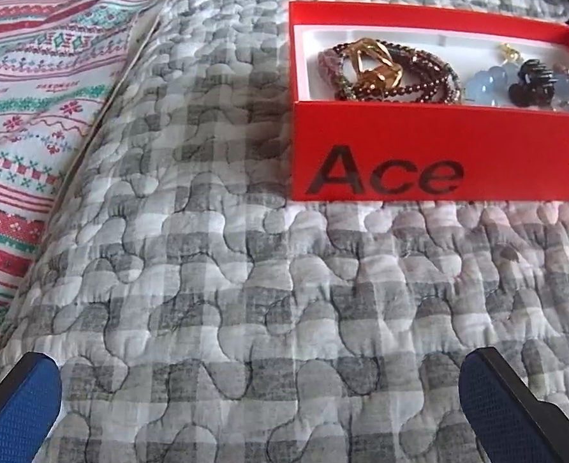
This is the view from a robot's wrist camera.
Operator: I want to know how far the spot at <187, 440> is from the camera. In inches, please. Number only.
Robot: 5.9
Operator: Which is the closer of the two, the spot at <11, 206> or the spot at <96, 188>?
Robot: spot at <96, 188>
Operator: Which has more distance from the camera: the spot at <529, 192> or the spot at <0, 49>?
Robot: spot at <0, 49>
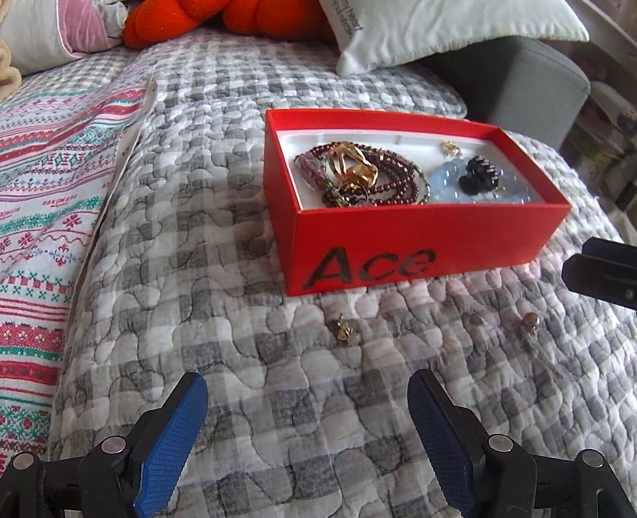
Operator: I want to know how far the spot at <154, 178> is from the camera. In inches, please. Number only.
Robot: 8.9
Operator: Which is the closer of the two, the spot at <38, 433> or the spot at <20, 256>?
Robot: spot at <38, 433>
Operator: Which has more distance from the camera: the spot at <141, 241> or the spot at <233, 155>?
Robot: spot at <233, 155>
